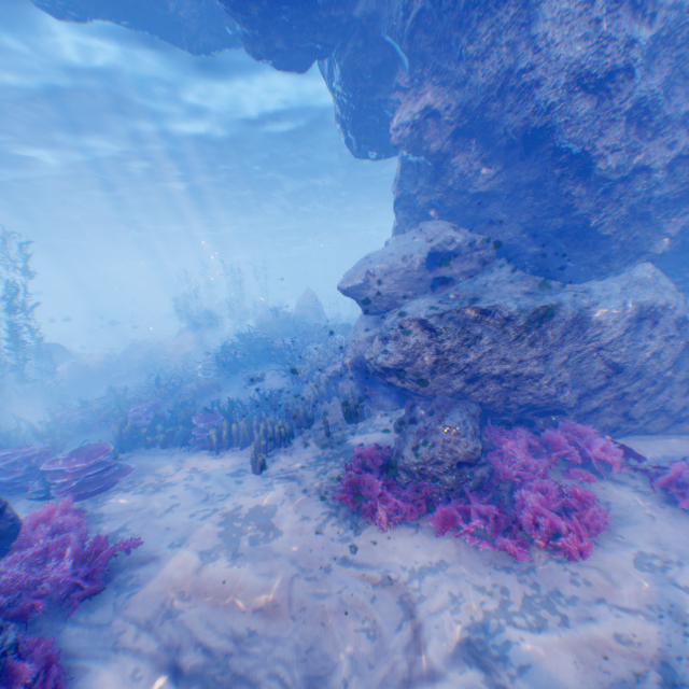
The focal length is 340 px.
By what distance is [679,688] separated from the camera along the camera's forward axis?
3535 mm

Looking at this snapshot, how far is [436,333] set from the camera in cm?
698

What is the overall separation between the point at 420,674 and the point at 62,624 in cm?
446

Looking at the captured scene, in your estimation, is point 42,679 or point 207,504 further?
point 207,504

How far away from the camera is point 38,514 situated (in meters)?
5.89

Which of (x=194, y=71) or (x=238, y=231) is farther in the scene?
(x=238, y=231)

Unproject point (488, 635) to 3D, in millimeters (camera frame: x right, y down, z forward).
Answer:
(1752, 3550, 4199)

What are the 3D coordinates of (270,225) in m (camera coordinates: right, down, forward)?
(-8.66, -13.96, 40.44)

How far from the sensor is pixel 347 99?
382 inches

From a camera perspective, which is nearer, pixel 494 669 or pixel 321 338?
pixel 494 669

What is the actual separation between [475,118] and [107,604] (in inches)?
436

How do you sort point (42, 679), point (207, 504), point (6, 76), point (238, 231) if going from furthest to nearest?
point (238, 231), point (6, 76), point (207, 504), point (42, 679)

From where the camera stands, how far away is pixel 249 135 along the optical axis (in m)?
18.5

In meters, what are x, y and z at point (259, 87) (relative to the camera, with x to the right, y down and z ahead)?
(-3.58, -10.87, 14.59)

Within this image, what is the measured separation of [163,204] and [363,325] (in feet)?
89.4

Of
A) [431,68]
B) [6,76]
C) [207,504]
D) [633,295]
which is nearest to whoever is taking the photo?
[207,504]

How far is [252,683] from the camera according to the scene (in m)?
3.92

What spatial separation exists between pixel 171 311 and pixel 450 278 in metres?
66.8

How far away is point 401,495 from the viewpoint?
6.16 m

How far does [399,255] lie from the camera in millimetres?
9258

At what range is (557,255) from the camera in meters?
9.25

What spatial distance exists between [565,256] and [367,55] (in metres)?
7.22

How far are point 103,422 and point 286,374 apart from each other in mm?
6645
